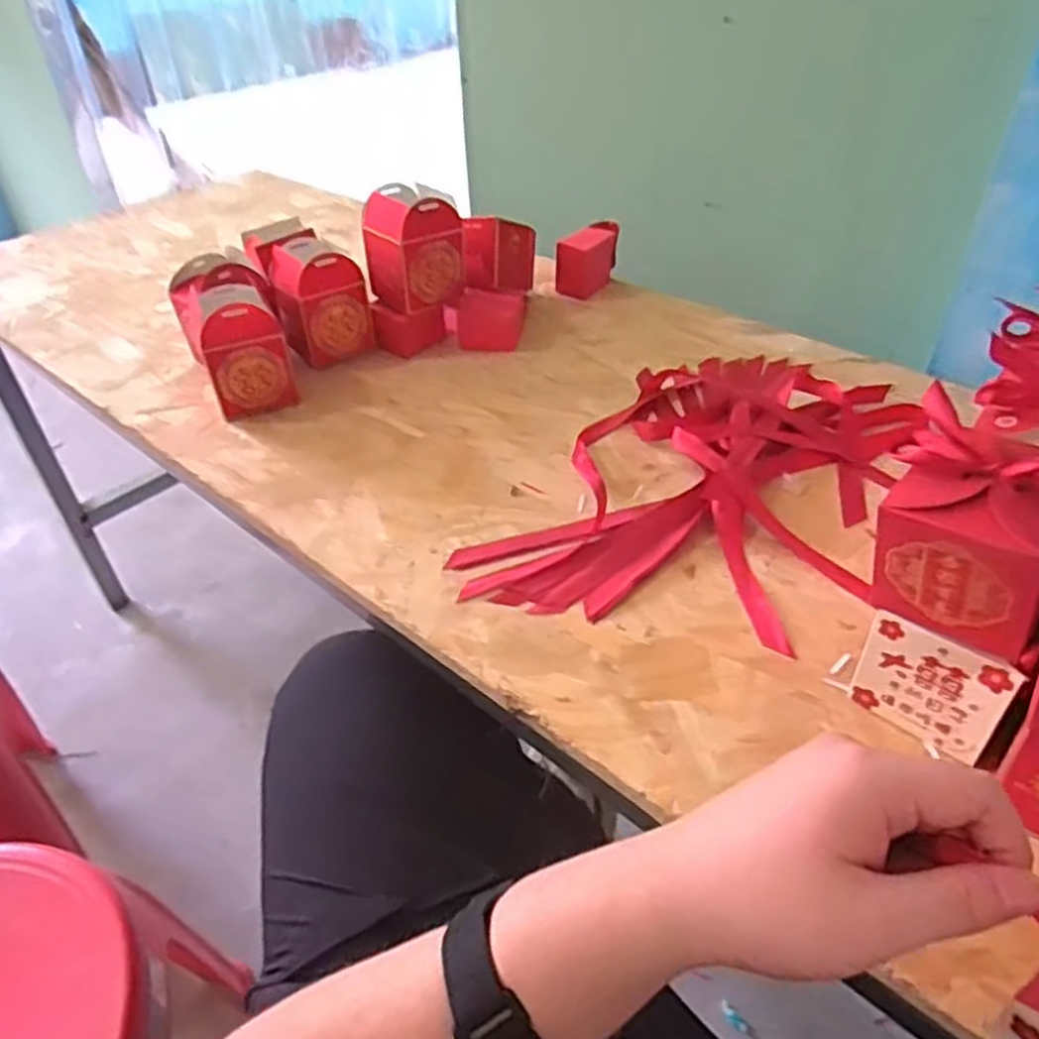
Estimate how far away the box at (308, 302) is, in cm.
89.4
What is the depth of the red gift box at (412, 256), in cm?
86.9
